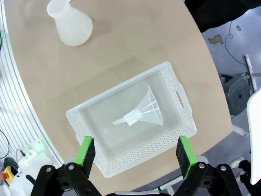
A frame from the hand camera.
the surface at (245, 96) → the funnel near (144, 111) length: 108.4 centimeters
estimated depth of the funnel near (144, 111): 43.3 centimeters
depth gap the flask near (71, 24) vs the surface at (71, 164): 19.4 centimeters
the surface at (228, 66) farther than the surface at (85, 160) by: 133.4 centimeters
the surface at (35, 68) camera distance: 38.7 centimeters
